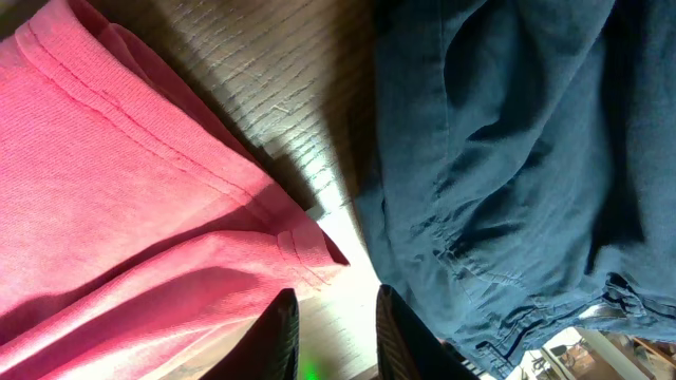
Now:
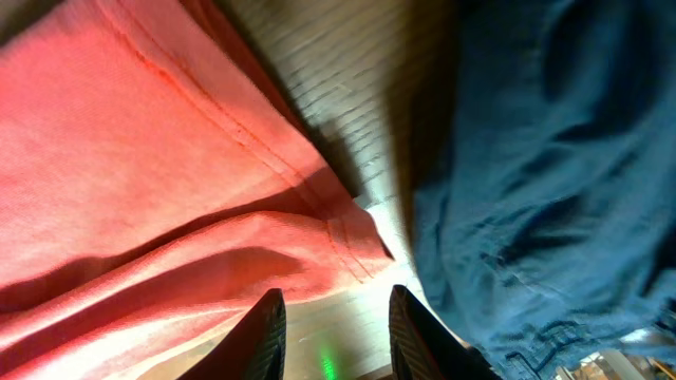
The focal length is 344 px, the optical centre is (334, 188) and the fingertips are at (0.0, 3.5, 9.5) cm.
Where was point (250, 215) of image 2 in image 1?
[204, 237]
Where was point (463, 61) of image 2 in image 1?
[379, 77]
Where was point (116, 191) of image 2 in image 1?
[63, 227]
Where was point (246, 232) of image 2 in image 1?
[202, 254]
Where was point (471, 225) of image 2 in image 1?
[416, 225]
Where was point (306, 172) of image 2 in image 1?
[254, 190]
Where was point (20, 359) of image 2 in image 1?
out of view
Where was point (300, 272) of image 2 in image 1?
[258, 287]
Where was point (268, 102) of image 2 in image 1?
[203, 129]
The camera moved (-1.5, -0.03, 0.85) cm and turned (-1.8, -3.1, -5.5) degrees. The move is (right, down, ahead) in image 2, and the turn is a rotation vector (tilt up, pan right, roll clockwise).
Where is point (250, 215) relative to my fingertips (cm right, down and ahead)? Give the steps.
Same point in image 1: (204, 237)
Lens distortion: small
With the camera's turn undone = (204, 237) rotated by (1.8, 3.1, 5.5) degrees = (222, 214)
Disparity in x = 222 − 250 = -28 px
Pixels from centre = 222 − 334 = -112 px
Depth = (focal length × move right − pixels from centre × move ahead) ÷ disparity = (344 × (-1.5) − (-112) × 0.85) ÷ (-28) = (-516 − (-95.2)) ÷ (-28) = -420.8 ÷ (-28) = 15.0 cm
Right of the camera = (x − centre x) × depth ÷ focal length = (250 − 334) × 15.0 ÷ 344 = -3.7 cm
Down from the camera = (y − centre y) × depth ÷ focal length = (215 − 188) × 15.0 ÷ 344 = 1.2 cm
From the fingertips = (right, down, depth) − fingertips = (-3.7, 1.2, 15.0) − (0.0, 3.5, 9.5) = (-3.7, -2.3, 5.5) cm
Between the fingers? no
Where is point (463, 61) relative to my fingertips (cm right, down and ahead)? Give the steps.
Same point in image 1: (379, 77)
Lens distortion: small
With the camera's turn undone = (379, 77) rotated by (1.8, 3.1, 5.5) degrees = (410, 70)
Disparity in x = 410 − 463 = -53 px
Pixels from centre = 410 − 334 = 76 px
Depth = (focal length × move right − pixels from centre × move ahead) ÷ disparity = (344 × (-1.5) − 76 × 0.85) ÷ (-53) = (-516 − 64.6) ÷ (-53) = -580.6 ÷ (-53) = 11.0 cm
Right of the camera = (x − centre x) × depth ÷ focal length = (463 − 334) × 11.0 ÷ 344 = 4.1 cm
Down from the camera = (y − centre y) × depth ÷ focal length = (61 − 188) × 11.0 ÷ 344 = -4.1 cm
From the fingertips = (right, down, depth) − fingertips = (4.1, -4.1, 11.0) − (0.0, 3.5, 9.5) = (4.1, -7.6, 1.5) cm
Between the fingers? no
